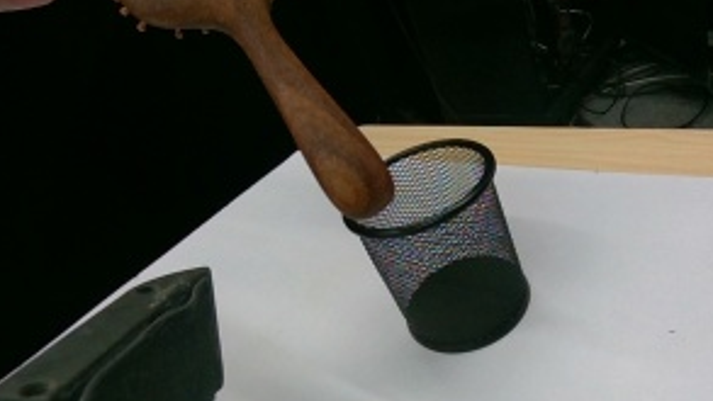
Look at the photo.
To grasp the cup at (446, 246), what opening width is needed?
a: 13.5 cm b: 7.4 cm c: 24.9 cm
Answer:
b
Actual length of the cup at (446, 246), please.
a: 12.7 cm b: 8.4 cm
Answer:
a
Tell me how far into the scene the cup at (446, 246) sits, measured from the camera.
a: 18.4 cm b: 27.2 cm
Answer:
b
